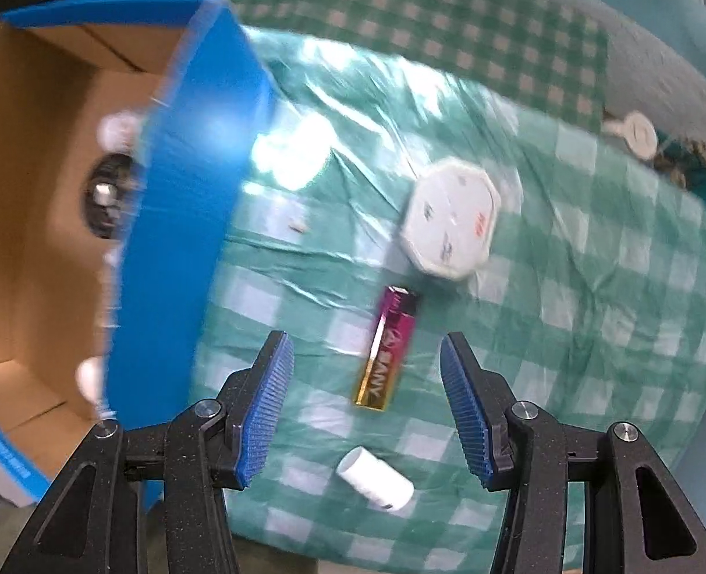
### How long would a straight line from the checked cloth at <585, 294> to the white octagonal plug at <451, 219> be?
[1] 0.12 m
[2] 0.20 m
1

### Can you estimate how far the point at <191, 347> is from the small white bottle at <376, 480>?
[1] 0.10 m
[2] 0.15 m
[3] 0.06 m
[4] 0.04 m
2

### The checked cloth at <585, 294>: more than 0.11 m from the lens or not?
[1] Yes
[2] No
1

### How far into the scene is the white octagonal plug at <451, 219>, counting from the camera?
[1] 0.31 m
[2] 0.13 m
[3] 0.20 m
3

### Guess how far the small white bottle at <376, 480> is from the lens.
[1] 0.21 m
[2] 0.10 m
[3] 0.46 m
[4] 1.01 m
1

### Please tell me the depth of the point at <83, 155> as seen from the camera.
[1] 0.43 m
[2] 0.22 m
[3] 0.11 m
2

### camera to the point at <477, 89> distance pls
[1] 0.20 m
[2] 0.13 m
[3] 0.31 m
1

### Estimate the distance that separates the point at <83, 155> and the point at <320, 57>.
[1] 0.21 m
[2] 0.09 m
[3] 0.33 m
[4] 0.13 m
1

